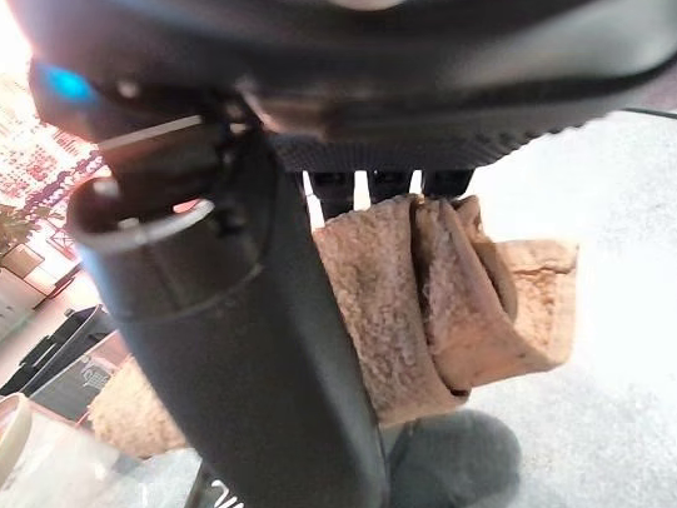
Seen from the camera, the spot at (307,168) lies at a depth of 3 in.
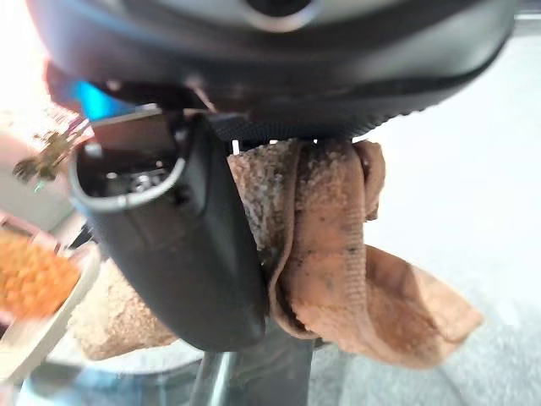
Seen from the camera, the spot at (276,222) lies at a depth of 3 in.
